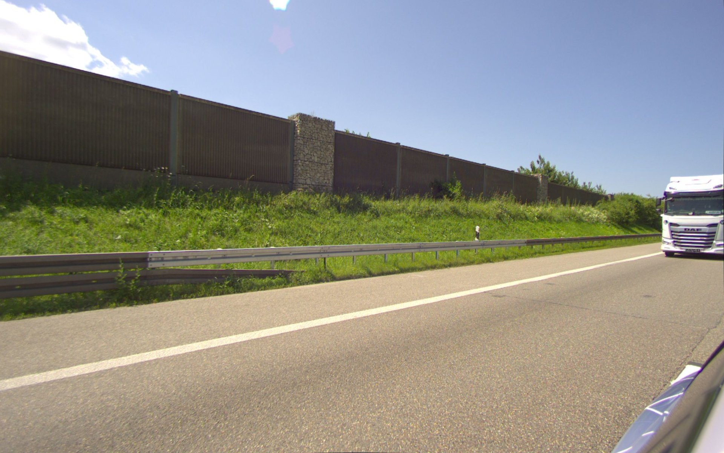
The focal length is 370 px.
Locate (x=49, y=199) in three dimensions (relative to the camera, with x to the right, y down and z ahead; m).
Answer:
(-8.23, -0.58, 10.00)

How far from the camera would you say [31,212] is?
9288mm

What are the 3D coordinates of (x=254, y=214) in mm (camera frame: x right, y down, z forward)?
(-3722, -245, 13584)

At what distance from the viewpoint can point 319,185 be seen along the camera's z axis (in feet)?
57.1

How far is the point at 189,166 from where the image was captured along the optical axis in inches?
539

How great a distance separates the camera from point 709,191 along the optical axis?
17.2 metres

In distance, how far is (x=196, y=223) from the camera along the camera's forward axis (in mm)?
11657

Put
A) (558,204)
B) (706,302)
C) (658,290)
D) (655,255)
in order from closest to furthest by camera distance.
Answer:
1. (706,302)
2. (658,290)
3. (655,255)
4. (558,204)

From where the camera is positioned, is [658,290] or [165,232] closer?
[658,290]

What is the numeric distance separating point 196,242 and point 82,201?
3240 mm

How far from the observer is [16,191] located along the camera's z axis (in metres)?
9.70

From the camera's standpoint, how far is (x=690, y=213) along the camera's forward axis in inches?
694

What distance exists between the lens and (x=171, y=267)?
7.39m

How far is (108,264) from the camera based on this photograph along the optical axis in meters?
6.70

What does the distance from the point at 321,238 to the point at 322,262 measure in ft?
11.8

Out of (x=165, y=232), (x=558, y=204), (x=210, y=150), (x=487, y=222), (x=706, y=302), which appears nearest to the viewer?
(x=706, y=302)

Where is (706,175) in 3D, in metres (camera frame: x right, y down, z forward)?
(16.64, -2.14, 17.82)

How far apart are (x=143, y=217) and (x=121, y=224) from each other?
23.5 inches

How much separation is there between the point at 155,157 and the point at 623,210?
147ft

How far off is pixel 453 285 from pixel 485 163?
21.4 meters

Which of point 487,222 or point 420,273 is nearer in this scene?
point 420,273

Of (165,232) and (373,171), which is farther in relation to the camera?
(373,171)

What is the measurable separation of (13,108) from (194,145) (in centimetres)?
495
